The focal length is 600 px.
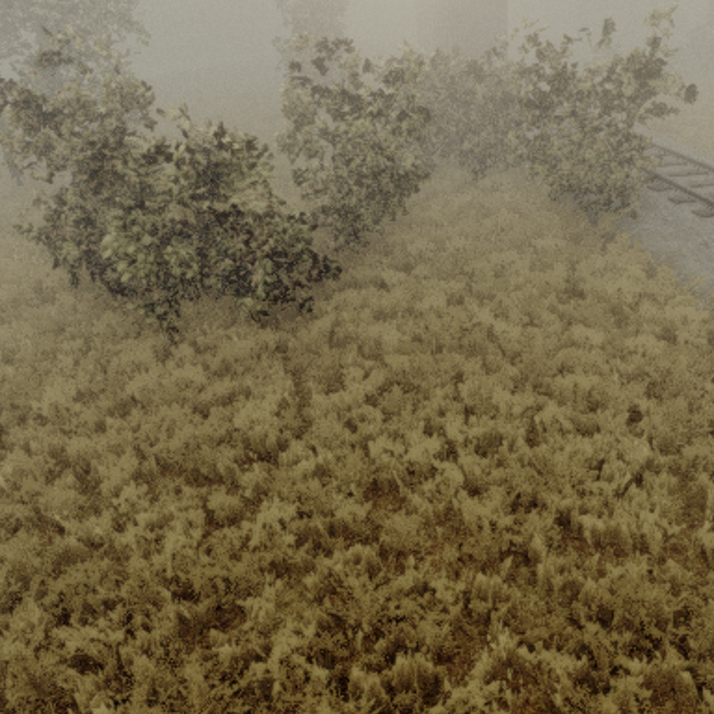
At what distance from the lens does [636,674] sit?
4.59m

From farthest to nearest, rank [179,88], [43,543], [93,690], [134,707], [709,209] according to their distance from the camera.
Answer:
[179,88], [709,209], [43,543], [93,690], [134,707]

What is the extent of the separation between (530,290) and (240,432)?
5.63 meters

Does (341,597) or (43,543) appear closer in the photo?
(341,597)

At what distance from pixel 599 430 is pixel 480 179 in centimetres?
1119

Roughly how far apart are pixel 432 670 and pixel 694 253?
30.3 feet

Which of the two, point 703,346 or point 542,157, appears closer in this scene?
point 703,346

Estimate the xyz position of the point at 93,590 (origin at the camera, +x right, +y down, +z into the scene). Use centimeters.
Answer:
(-255, 230, 643)

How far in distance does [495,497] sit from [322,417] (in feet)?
8.97

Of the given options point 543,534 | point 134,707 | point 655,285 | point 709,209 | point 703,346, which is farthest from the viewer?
point 709,209

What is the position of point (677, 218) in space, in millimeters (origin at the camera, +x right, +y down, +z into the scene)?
(6923, -3001, 11891)

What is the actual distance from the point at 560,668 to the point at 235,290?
27.9ft

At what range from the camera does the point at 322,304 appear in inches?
424

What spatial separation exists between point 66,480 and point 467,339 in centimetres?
579

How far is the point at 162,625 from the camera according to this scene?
5550mm

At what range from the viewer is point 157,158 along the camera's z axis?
919 cm

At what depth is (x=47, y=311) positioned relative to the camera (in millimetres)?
12286

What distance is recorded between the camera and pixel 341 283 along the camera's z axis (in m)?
12.0

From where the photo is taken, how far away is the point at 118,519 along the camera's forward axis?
745 centimetres

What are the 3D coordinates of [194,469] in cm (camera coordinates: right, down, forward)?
(-198, 139, 790)

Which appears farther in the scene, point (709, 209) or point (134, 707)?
point (709, 209)

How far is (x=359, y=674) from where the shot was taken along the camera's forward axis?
4.91 meters

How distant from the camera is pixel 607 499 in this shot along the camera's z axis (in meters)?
6.34
